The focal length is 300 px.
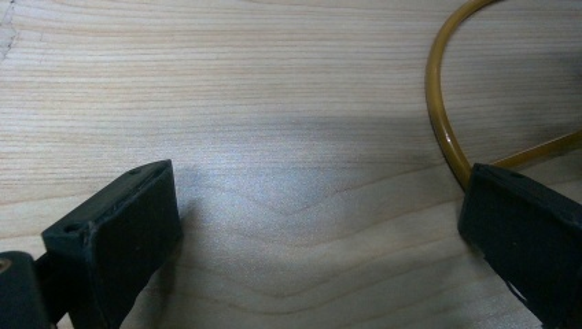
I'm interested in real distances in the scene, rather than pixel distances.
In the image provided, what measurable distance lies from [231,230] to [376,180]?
7.1 centimetres

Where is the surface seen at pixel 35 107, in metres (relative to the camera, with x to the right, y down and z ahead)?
(-0.125, -0.028, 0.144)

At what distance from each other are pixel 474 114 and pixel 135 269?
169mm

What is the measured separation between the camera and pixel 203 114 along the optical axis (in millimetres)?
148

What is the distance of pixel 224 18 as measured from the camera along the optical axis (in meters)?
0.17

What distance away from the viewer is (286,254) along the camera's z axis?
0.13 m

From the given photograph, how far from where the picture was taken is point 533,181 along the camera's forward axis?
82mm

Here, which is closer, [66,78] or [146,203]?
[146,203]

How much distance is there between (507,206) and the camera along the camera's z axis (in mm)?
81

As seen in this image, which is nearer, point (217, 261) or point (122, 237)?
point (122, 237)

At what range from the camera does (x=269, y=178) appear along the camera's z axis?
0.14m

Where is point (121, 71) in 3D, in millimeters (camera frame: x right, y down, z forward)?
(-88, -48, 153)

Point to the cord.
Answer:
(441,115)

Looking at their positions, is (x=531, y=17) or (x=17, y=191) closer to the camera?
(x=17, y=191)

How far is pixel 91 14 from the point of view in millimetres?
166

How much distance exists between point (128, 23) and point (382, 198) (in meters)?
0.17

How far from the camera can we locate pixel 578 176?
14.8cm
